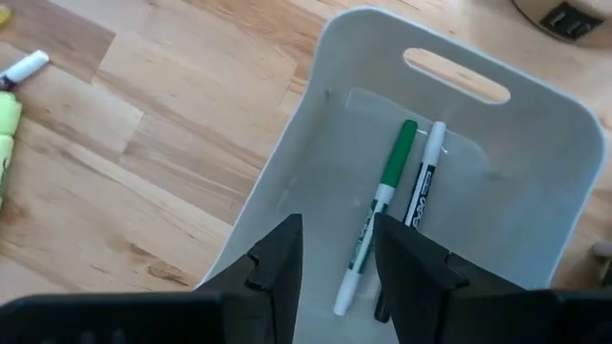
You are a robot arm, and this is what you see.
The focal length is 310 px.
**Which way is the white bin at (521, 159) from the gripper, left or right? Tell me briefly.**
Right!

**Would the gripper still be short of the white bin at (521, 159) after advancing 20cm in the direction it points?**
No

